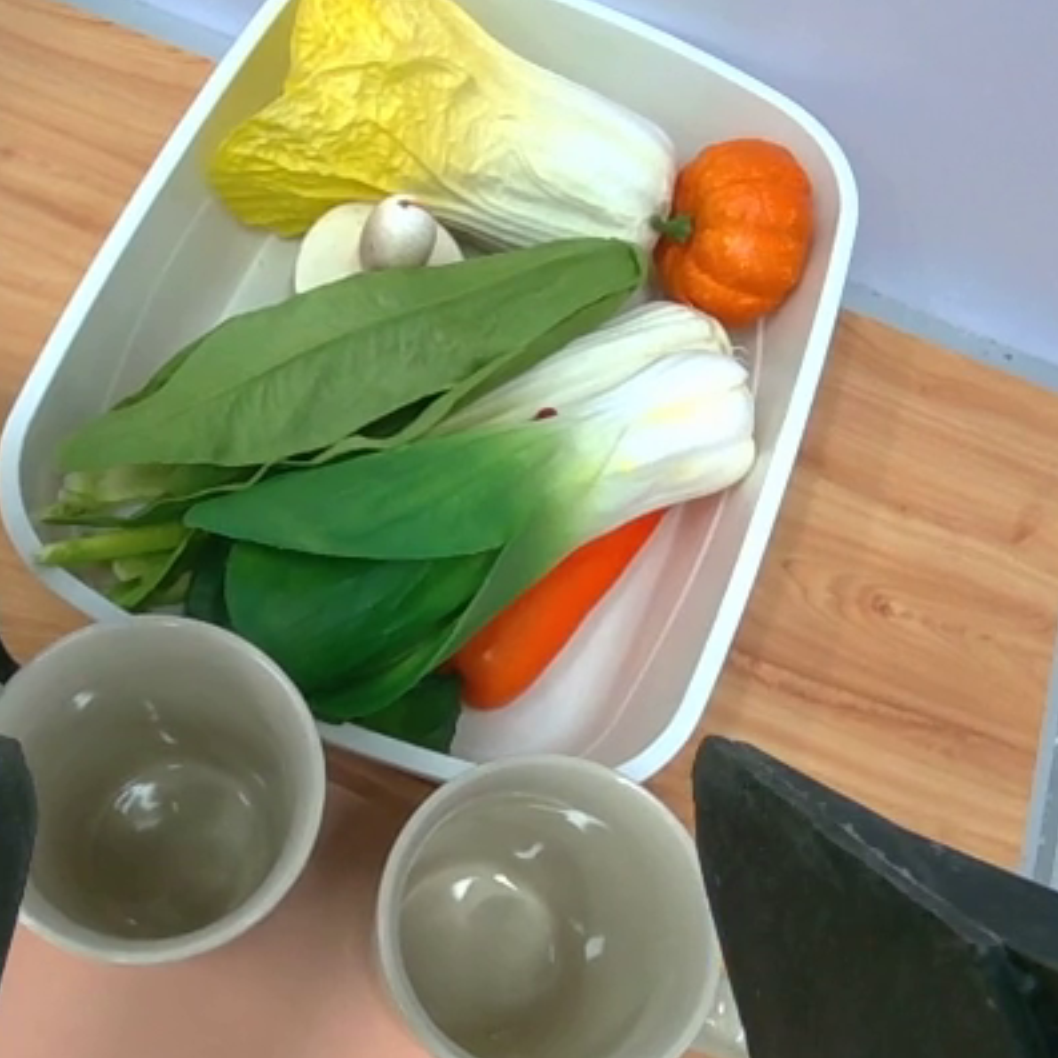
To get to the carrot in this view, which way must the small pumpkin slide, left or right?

Left.

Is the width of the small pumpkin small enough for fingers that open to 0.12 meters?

Yes.

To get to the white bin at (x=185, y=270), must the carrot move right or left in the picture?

Left.

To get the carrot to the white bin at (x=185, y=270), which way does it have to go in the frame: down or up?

Up.

